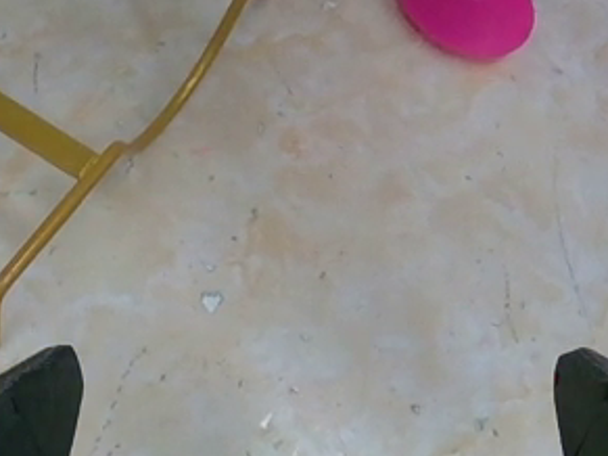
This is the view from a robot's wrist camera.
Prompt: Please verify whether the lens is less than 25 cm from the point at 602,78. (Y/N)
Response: N

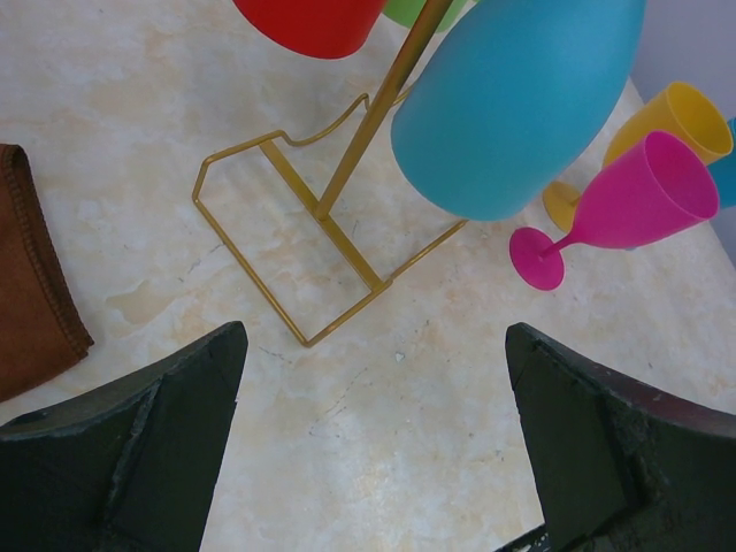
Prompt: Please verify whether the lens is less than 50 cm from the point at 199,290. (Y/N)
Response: Y

